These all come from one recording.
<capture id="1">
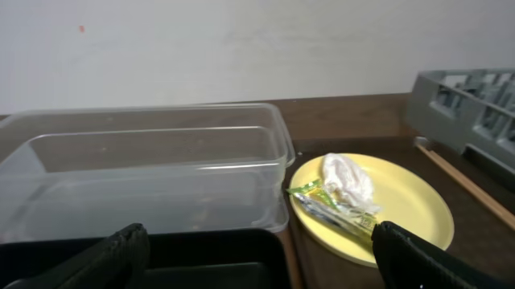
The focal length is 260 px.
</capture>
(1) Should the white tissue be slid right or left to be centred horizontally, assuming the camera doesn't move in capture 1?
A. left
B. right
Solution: A
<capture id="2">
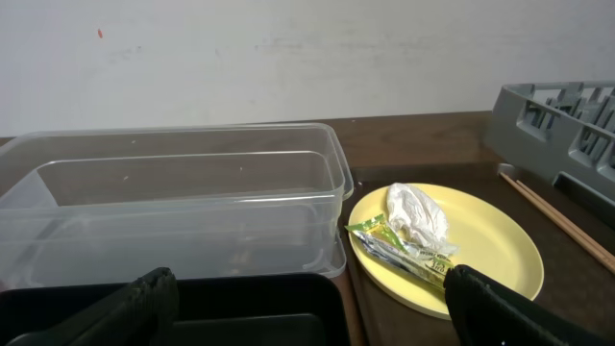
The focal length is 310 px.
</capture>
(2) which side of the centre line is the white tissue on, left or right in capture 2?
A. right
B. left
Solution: A
